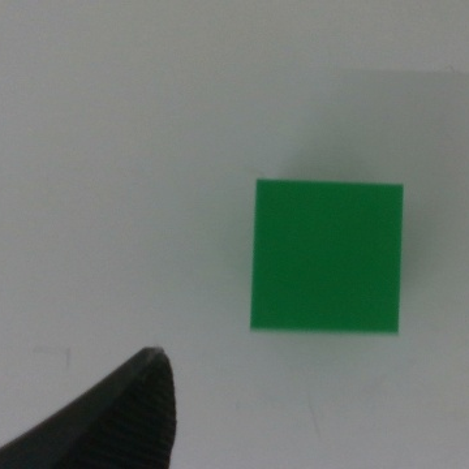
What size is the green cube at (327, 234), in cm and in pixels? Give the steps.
Actual size ≈ 5.0 cm
Opposite edges: (324, 331), (329, 181)
Size in the image = √((329 - 324)² + (331 - 181)²) = 150 px
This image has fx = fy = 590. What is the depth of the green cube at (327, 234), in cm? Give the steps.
Depth = focal length × actual size / size in the image = 590 × 5.0 / 150 = 19.7 cm
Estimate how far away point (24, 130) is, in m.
0.239
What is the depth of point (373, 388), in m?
0.244
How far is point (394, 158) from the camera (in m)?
0.245
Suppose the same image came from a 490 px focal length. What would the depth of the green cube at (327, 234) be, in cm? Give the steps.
Depth = focal length × actual size / size in the image = 490 × 5.0 / 150 = 16.3 cm
